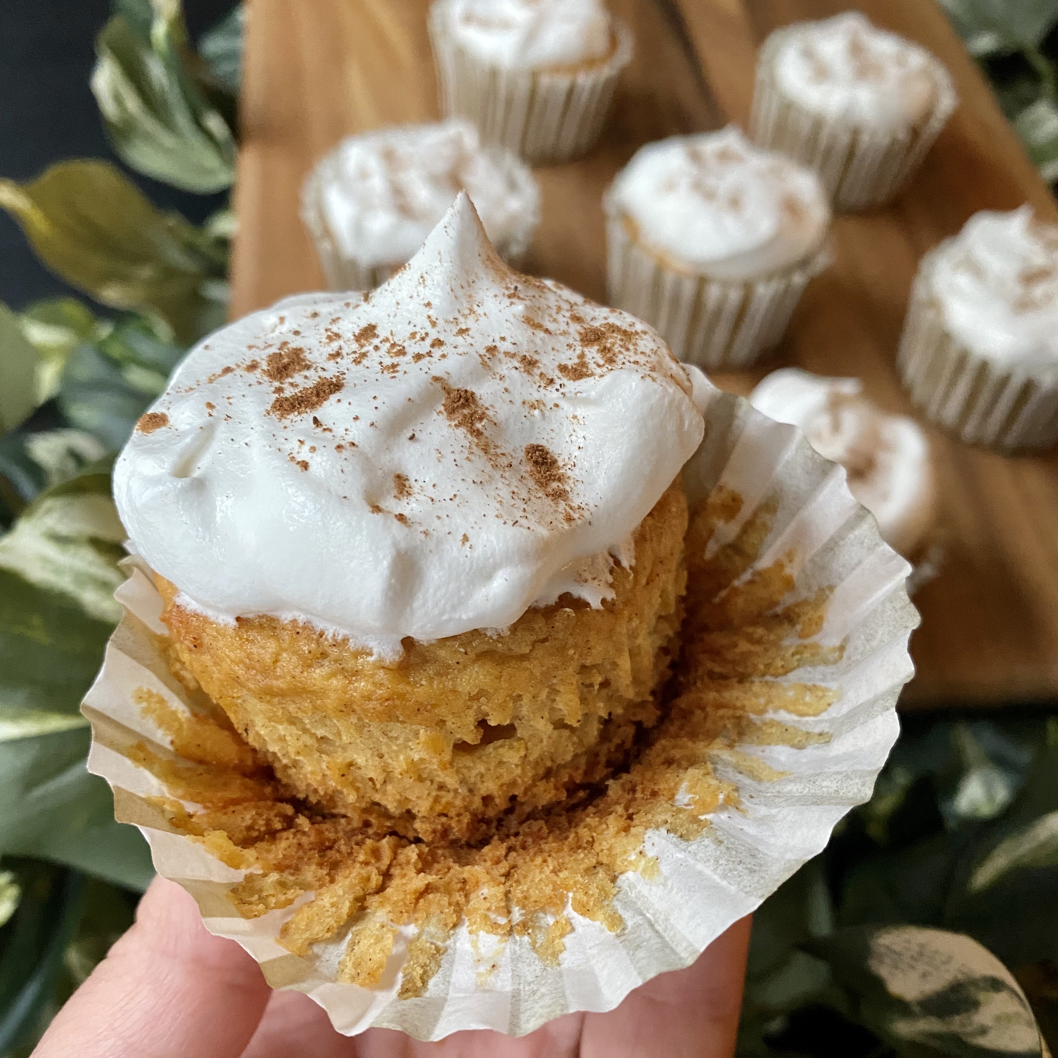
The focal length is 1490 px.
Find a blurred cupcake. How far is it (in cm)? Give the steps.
Location: (714, 242)
Opposite edges: (700, 134), (731, 365)
Size in the image = √((731 − 700)² + (365 − 134)²) = 233 px
True size ≈ 6.1 cm
Distance = focal length × true size ÷ size in the image = 1490 × 6.1 ÷ 233 = 39.0 cm
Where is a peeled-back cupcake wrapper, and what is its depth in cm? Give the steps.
Location: (686, 867)
Opposite edges: (210, 924), (914, 625)
Size in the image = √((914 − 210)² + (924 − 625)²) = 765 px
True size ≈ 11.1 cm
Distance = focal length × true size ÷ size in the image = 1490 × 11.1 ÷ 765 = 21.6 cm
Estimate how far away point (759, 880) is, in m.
0.208
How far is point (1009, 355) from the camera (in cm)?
36.9
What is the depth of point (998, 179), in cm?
46.5
